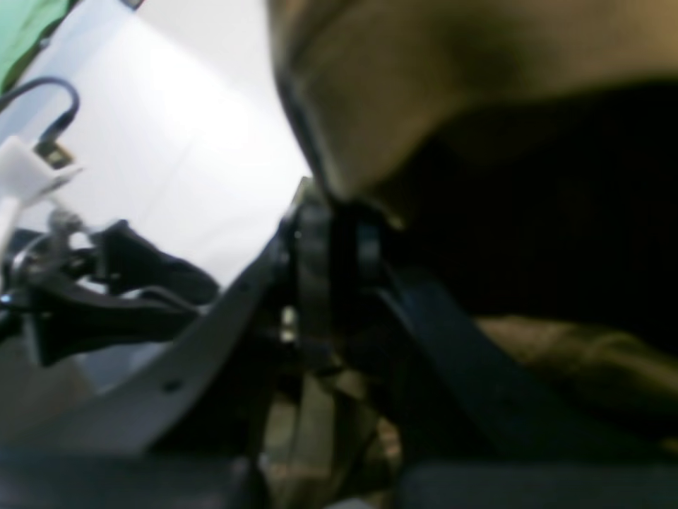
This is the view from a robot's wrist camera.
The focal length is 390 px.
further back: pixel (481, 371) or pixel (85, 115) = Pixel (85, 115)
depth to pixel (193, 37) = 430 millimeters
depth order pixel (120, 75) vs pixel (226, 274) - farther = Pixel (120, 75)
farther from camera (pixel (242, 321) vs pixel (112, 411)) = Pixel (242, 321)
point-to-point distance pixel (193, 37)–pixel (112, 411) = 479 millimeters
